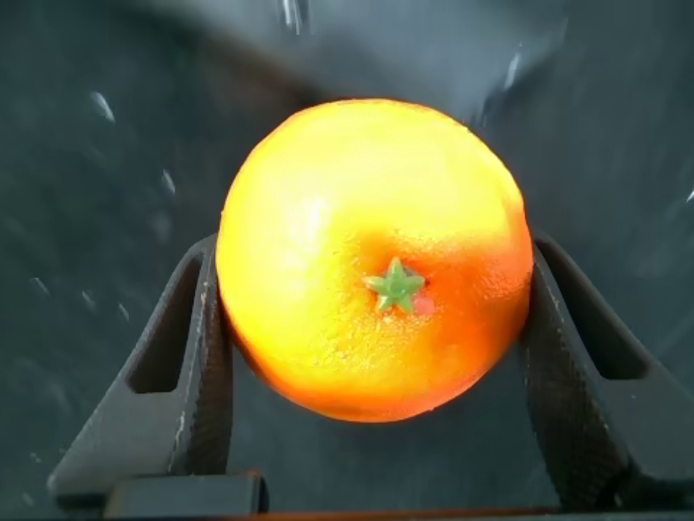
Relative to the camera, the orange near (372,261) sits at a depth of 0.082 m.
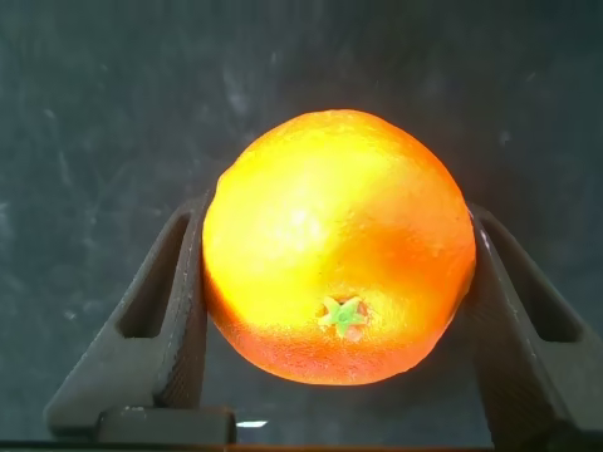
Relative to the camera, point (347,406) sits at a depth of 0.230 m.
